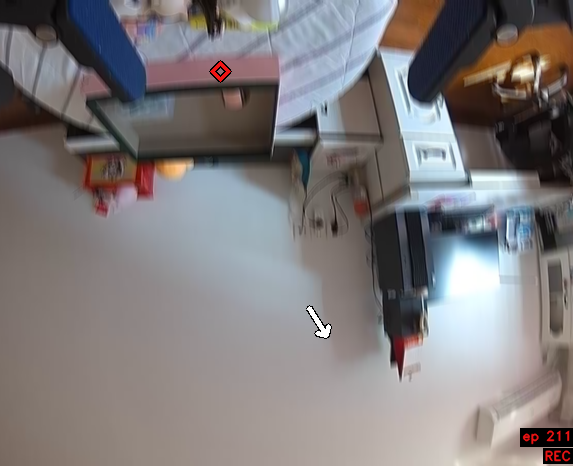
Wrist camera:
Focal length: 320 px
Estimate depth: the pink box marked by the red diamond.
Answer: About 0.38 meters
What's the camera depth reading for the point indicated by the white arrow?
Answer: About 1.58 meters
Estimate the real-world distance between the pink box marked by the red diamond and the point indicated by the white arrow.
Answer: About 1.45 meters
